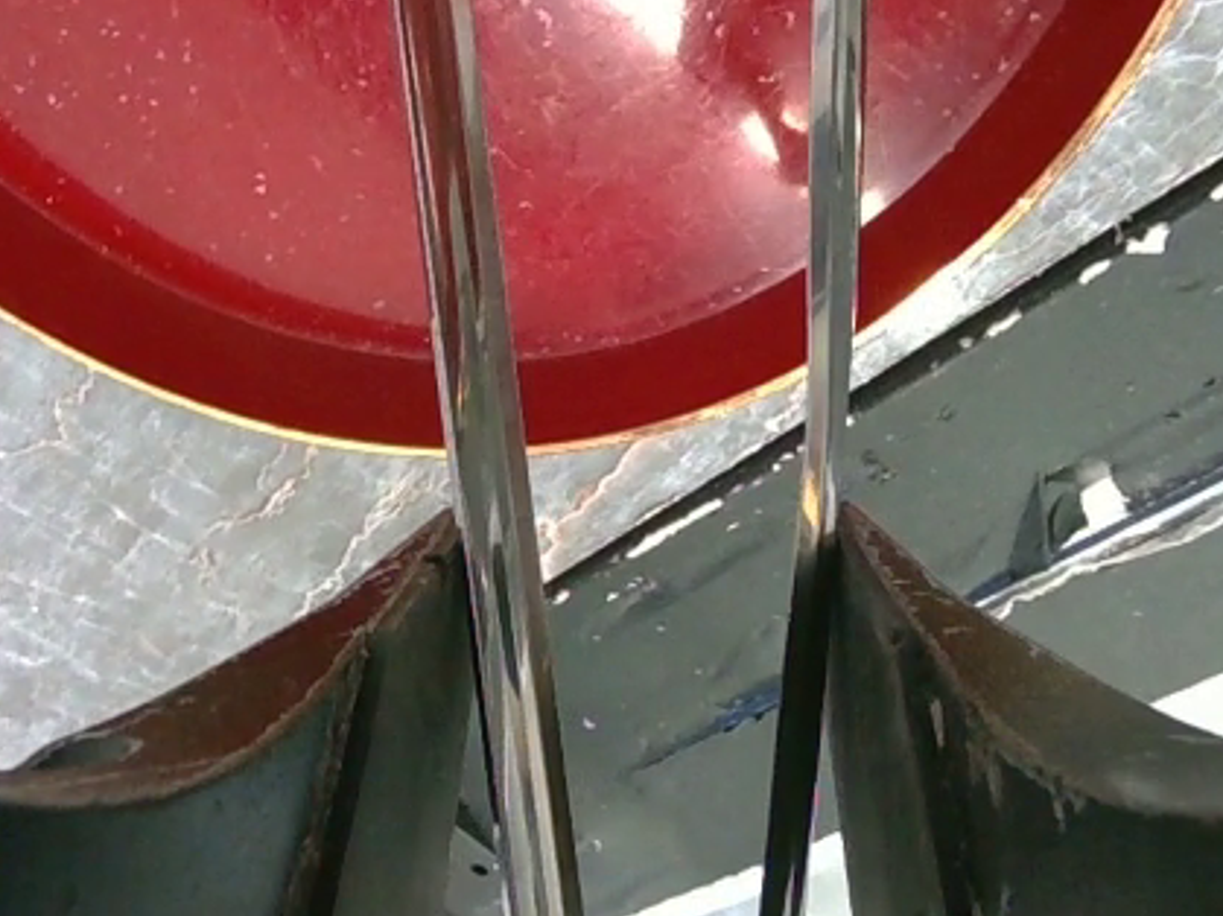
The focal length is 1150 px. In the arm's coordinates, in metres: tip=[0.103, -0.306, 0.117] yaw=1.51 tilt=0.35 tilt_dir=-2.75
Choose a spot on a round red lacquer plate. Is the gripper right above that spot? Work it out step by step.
Round red lacquer plate: pixel (103, 86)
Where the gripper would land: (730, 227)
Gap right in the picture: about -0.135 m
Gap up in the picture: about 0.024 m
Picture right, in the arm's axes = (cos(yaw), sin(yaw)) = (cos(1.51), sin(1.51)) = (0.061, 0.998)
Picture up, in the arm's axes = (-sin(yaw), cos(yaw)) = (-0.998, 0.061)
Move = gap right * picture right + gap up * picture up = -0.135 * (0.061, 0.998) + 0.024 * (-0.998, 0.061) = (-0.032, -0.133) m
Goal = tip + move = (0.103, -0.306) + (-0.032, -0.133) = (0.071, -0.439) m
Length of the move = sqrt((-0.032)^2 + (-0.133)^2) = 0.137 m
Lined up (within 0.02 m)? 0.137 >= 0.02, so no
